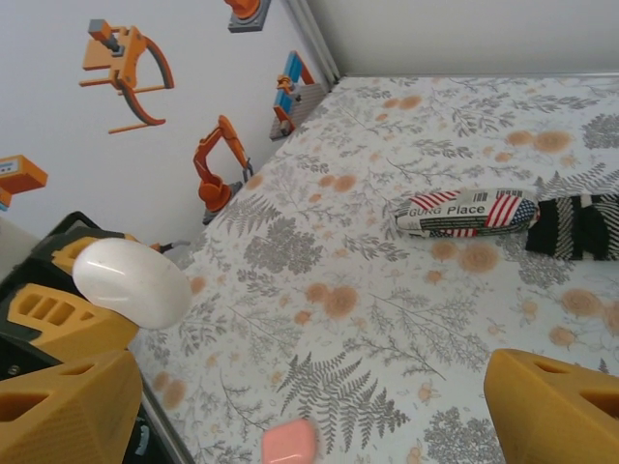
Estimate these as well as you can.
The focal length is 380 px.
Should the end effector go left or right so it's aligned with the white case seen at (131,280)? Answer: Easy: left.
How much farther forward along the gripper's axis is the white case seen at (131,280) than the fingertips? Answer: It's 56 mm.
